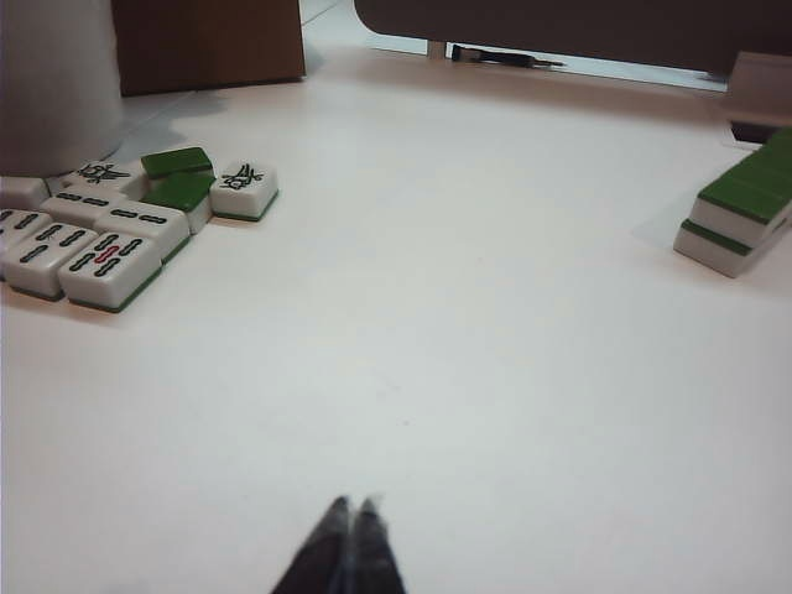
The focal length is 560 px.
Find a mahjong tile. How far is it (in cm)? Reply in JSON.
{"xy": [116, 266], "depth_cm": 30.8}
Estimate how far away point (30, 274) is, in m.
0.307
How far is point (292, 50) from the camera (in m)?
0.583
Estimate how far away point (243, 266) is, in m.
0.350
